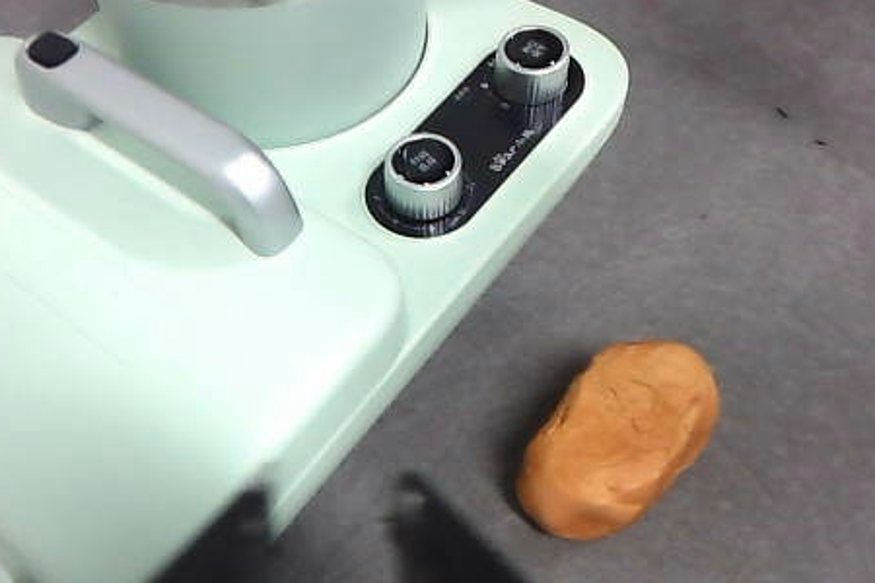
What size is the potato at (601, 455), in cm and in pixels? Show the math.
True size ≈ 9.0 cm
Edge pixels: (537, 527), (695, 352)
Size in the image = √((695 − 537)² + (527 − 352)²) = 236 px
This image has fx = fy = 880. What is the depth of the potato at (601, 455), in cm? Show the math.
Distance from the camera = focal length × true size ÷ size in the image = 880 × 9.0 ÷ 236 = 33.6 cm
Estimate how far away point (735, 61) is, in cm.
49.1
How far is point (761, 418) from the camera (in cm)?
37.4
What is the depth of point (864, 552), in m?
0.340
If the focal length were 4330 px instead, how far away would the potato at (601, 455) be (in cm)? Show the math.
Distance from the camera = focal length × true size ÷ size in the image = 4330 × 9.0 ÷ 236 = 165.1 cm
